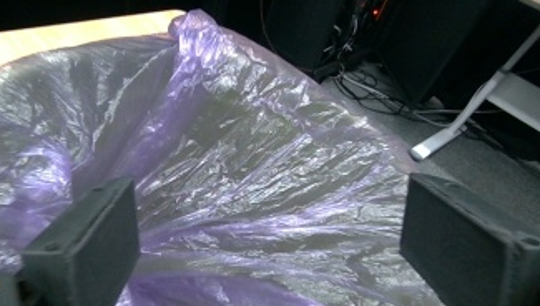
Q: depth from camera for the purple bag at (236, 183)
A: 6.4 in
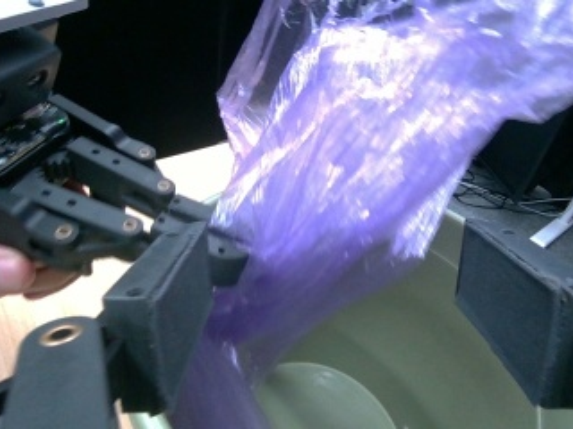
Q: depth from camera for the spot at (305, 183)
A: 5.8 in
